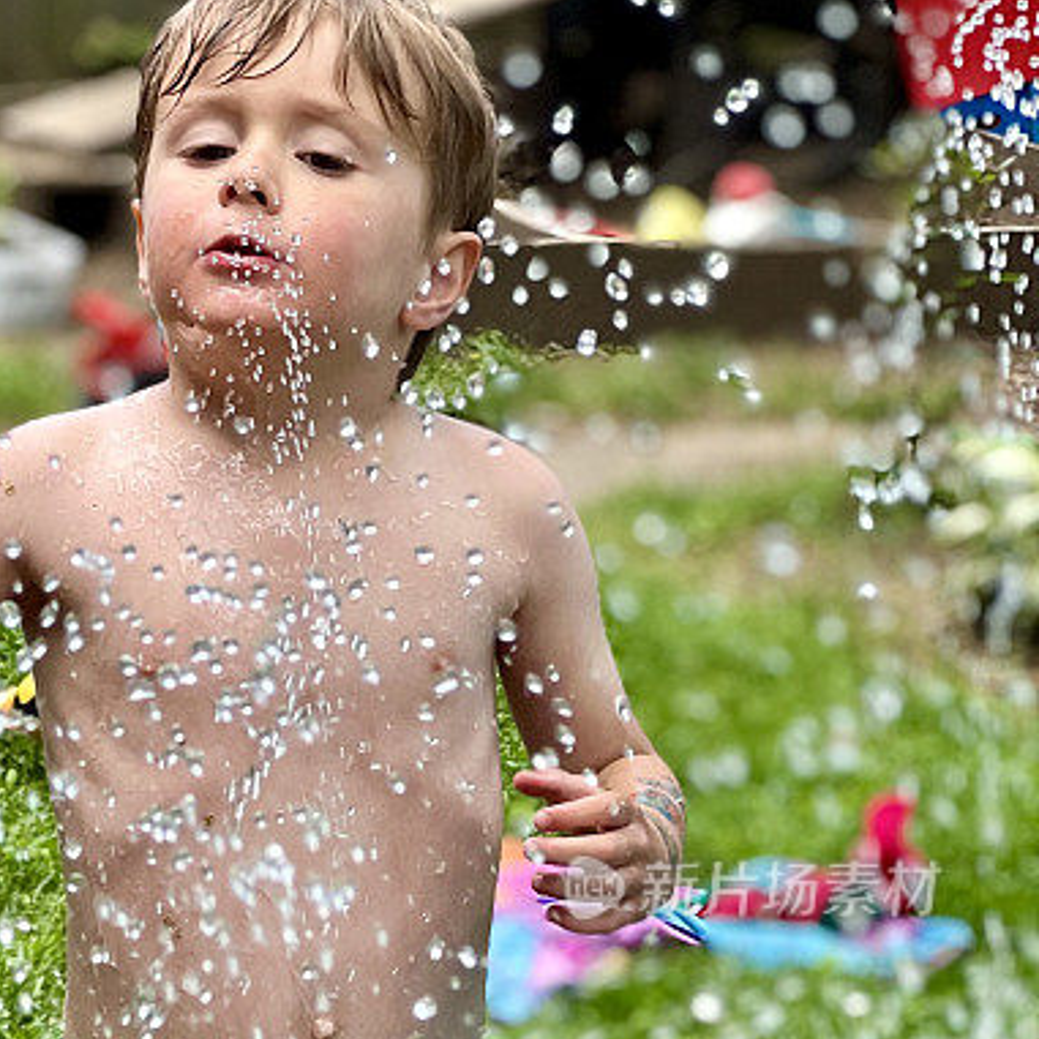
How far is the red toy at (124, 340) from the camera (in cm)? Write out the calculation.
Edges: (96, 290), (96, 404)
Real span: about 25.1 cm
Span in the image = 404 - 290 = 114 px
Focal length: about 2970 px
Depth = focal length * real span / span in the image = 2970 * 25.1 / 114 = 653.9 cm
